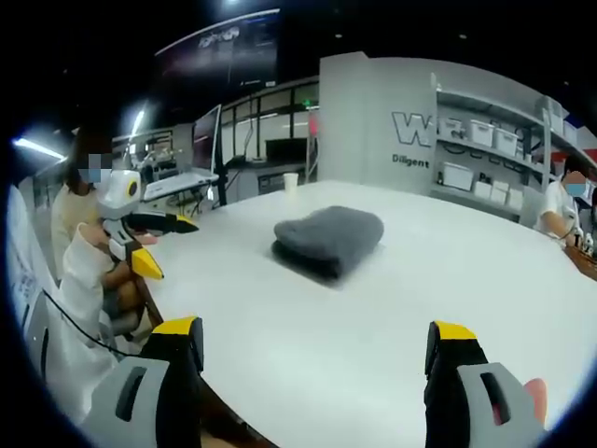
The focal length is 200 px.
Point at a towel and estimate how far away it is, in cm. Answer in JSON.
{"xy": [330, 239], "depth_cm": 32.8}
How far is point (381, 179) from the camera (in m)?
2.65
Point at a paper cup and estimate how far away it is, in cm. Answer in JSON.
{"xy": [291, 181], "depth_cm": 91.1}
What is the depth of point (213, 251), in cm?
40.4
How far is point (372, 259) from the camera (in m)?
0.38
